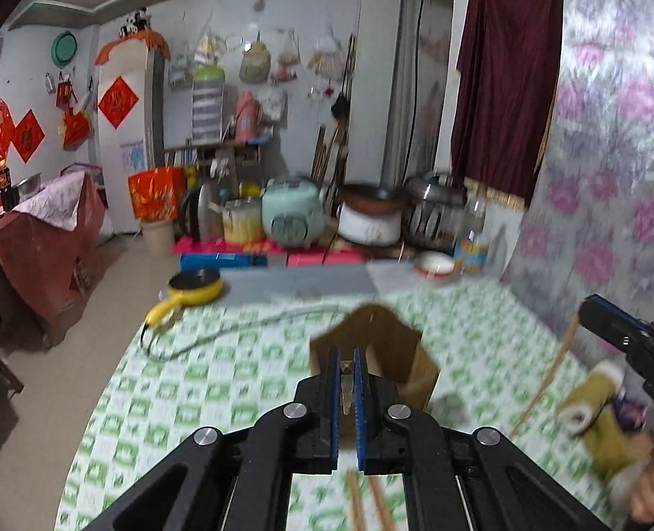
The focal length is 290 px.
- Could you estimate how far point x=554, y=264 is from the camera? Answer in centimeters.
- It's about 59.5 cm away.
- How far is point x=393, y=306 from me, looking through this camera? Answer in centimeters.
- That's 66.5 cm.
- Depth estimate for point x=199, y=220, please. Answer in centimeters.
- The camera is 98.7 cm from point x=199, y=220.
